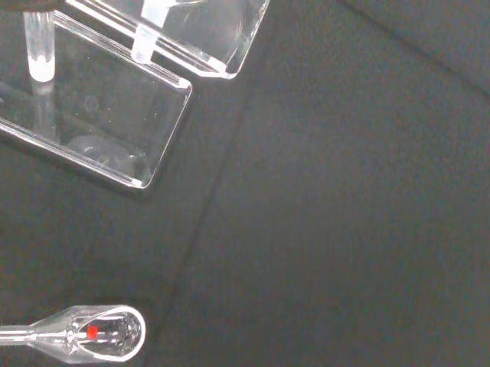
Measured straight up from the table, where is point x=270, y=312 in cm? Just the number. 0.0
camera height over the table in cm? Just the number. 34.6
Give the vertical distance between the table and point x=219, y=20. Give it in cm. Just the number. 18.5
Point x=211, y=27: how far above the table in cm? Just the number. 18.5
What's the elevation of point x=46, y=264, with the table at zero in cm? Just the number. 0.0
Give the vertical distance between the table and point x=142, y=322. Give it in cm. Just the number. 1.6
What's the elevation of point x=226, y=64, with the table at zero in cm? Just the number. 18.6
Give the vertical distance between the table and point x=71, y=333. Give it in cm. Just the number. 1.8
